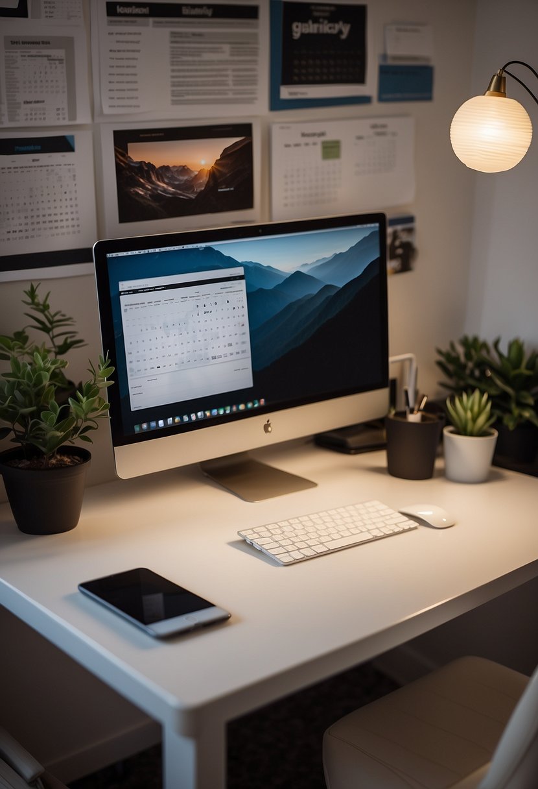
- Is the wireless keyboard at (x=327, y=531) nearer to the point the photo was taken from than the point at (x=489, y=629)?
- Yes
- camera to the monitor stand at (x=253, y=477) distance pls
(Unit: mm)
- 2439 millimetres
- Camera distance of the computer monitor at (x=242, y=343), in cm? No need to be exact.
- 234 centimetres
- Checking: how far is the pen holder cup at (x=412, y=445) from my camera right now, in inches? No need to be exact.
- 96 inches
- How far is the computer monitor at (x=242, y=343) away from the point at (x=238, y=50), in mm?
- 542 millimetres
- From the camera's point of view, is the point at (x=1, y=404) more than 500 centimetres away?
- No
